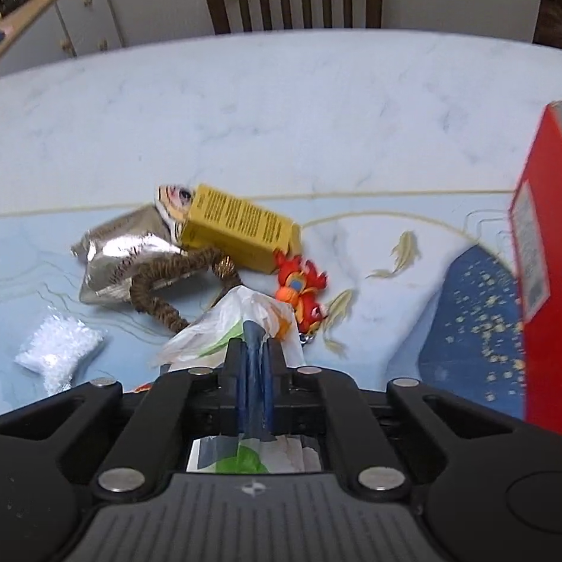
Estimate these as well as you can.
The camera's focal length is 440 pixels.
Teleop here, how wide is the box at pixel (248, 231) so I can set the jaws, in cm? 4.1 centimeters
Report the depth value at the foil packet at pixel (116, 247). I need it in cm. 29.3 centimeters
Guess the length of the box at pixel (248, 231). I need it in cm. 7.8 centimeters
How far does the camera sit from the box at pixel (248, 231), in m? 0.291 meters
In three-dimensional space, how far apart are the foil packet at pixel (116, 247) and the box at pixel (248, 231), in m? 0.091 meters
